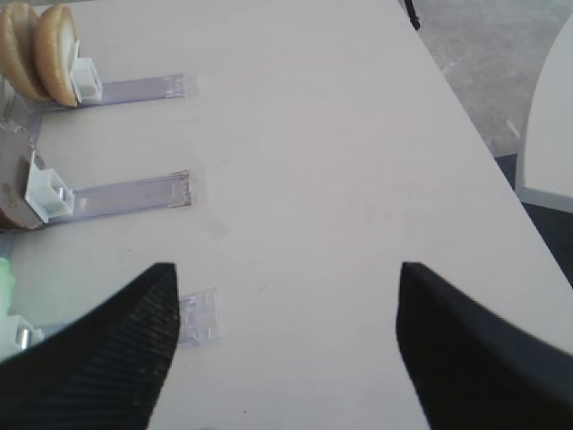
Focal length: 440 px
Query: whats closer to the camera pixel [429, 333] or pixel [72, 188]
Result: Pixel [429, 333] is the nearer one.
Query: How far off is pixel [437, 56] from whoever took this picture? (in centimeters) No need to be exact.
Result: It's about 192 cm away.
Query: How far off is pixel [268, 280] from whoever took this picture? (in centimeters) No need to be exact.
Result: Roughly 34 cm from the viewpoint.
